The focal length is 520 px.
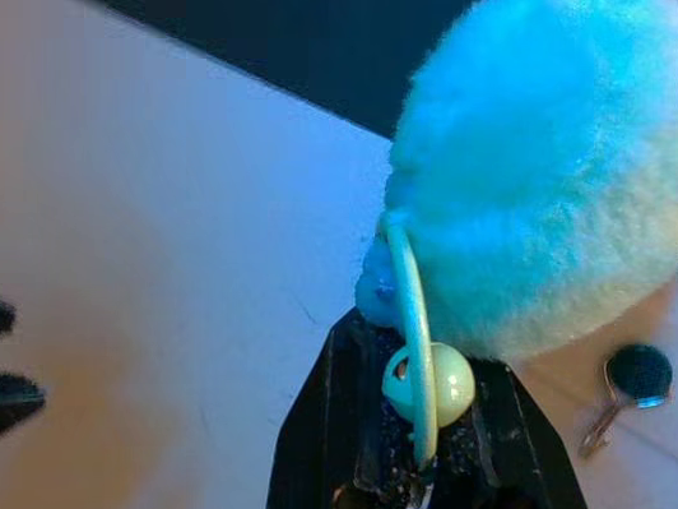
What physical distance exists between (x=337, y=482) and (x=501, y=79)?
2.45 inches

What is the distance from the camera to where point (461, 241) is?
3.05 inches

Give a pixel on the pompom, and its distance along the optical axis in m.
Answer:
(566, 162), 0.073 m

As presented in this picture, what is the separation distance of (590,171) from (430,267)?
26 millimetres

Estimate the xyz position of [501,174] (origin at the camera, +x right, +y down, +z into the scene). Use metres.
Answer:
(0.024, -0.012, 0.077)

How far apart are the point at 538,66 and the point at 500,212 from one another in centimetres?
2.3

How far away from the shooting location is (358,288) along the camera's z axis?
3.42 inches

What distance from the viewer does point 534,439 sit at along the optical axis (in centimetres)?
7.0

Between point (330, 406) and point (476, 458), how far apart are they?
0.02m

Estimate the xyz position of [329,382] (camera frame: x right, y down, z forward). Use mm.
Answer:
(-1, 19, 75)

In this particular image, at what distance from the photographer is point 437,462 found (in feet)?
0.23

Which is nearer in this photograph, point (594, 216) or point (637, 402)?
point (594, 216)

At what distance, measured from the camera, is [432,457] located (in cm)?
6.9

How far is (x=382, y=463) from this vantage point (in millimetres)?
67

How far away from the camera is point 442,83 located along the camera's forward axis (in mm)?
84

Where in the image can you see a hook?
[623, 384]

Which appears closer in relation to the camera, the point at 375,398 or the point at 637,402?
the point at 375,398

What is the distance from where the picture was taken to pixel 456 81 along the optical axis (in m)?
0.08
